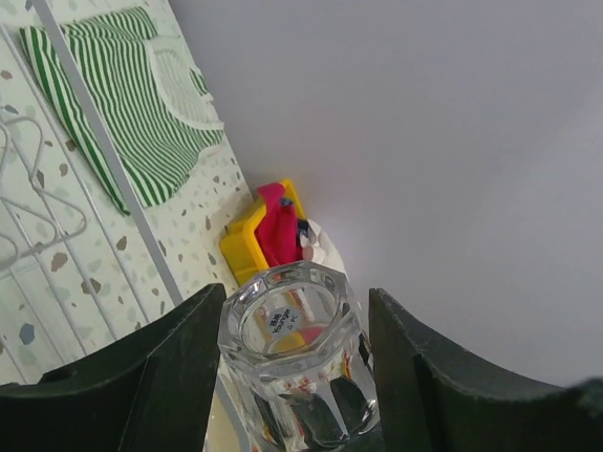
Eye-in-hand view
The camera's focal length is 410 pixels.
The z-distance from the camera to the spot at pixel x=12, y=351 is 30.4 cm.
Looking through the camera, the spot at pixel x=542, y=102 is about 64.0 cm away.
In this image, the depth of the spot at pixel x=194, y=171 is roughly 60.1 cm.
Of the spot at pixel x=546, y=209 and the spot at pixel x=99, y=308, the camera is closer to the spot at pixel x=99, y=308.
